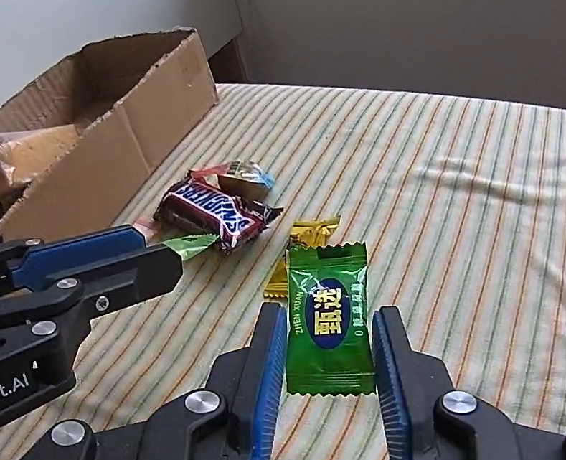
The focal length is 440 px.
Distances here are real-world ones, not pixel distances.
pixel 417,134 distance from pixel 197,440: 23 centimeters.
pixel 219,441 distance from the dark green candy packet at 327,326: 5 centimeters.
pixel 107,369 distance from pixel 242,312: 7 centimeters.
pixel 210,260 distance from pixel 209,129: 13 centimeters.
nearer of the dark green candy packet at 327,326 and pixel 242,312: The dark green candy packet at 327,326.
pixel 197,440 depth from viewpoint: 7 centimeters.
